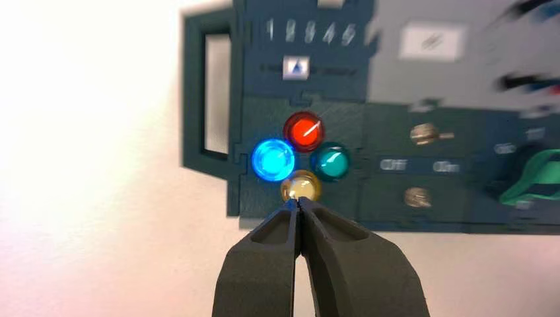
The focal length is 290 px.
1. Any idea how far the teal button at (x=330, y=163) is from the yellow button at (x=300, y=187) (centimeters)?
3.1 centimetres
2. The red button at (x=303, y=132) less wide than 4.5 centimetres? Write 1 for yes and 0 for no.
1
3. Find the depth of the teal button at (x=330, y=163). [centimeters]
23.1 centimetres
